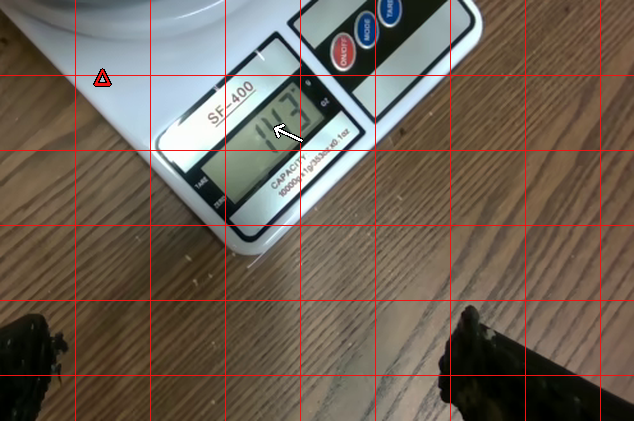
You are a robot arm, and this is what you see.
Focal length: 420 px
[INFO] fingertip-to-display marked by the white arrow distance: 9 cm
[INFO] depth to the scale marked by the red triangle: 16 cm
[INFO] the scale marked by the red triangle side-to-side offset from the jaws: 6 cm to the left
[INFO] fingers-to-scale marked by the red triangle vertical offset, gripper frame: 4 cm up
